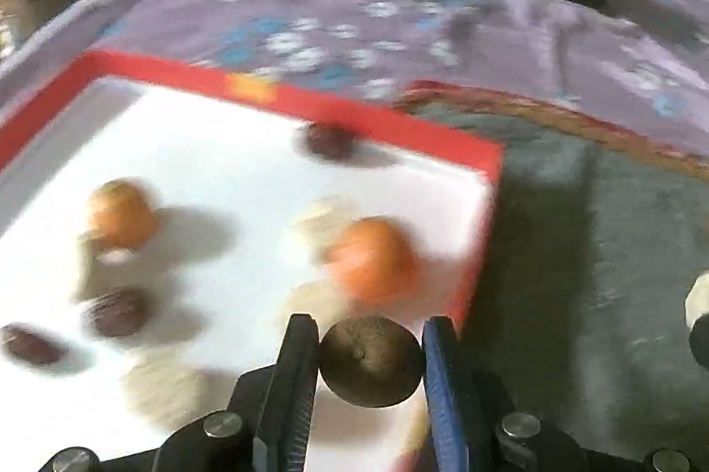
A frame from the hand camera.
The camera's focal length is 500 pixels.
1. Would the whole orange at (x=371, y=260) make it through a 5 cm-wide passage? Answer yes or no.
yes
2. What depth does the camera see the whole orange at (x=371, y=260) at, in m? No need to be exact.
0.18 m
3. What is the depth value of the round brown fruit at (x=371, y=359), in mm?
115 mm
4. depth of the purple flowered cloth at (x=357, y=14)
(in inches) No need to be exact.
14 in
